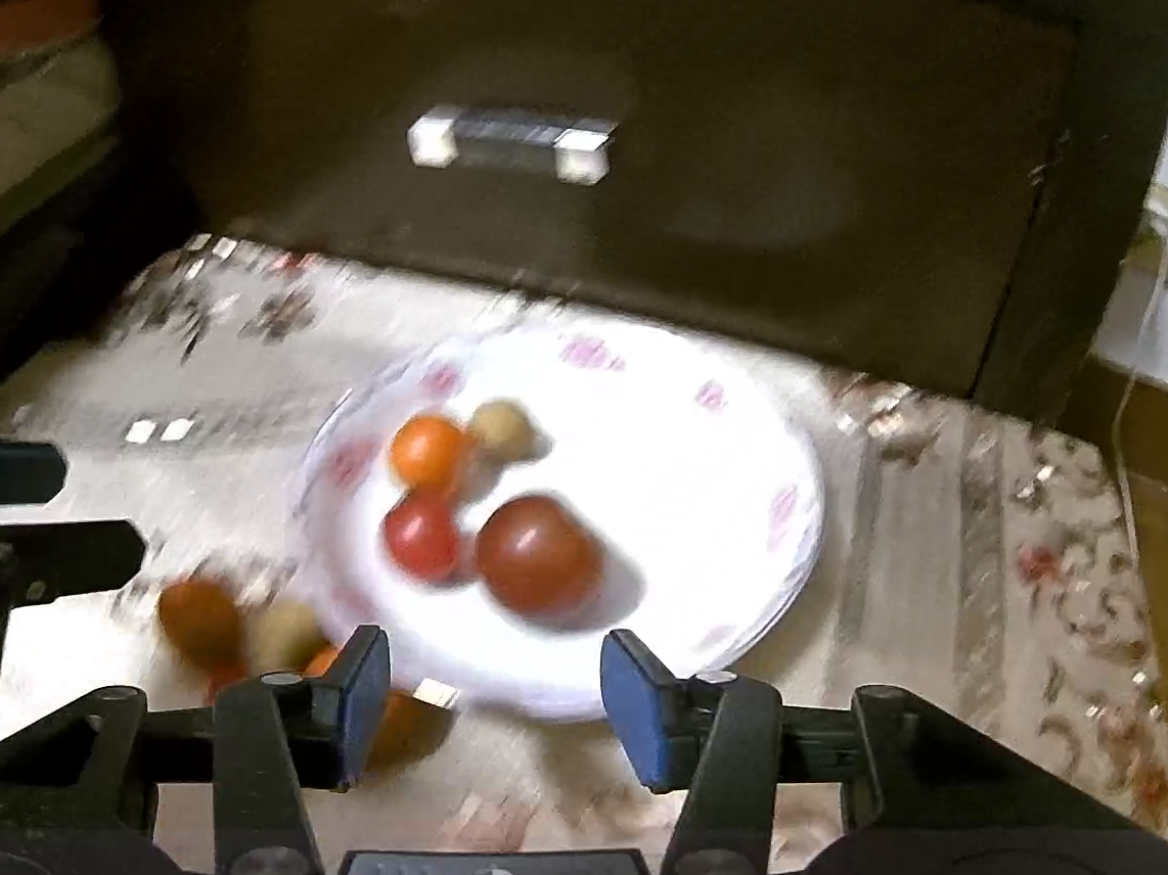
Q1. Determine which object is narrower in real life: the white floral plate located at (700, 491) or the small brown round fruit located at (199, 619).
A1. the small brown round fruit

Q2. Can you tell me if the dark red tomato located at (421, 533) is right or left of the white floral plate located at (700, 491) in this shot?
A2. left

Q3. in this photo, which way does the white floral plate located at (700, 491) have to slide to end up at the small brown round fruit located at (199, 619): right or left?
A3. left

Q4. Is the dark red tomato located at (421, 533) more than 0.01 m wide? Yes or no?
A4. yes

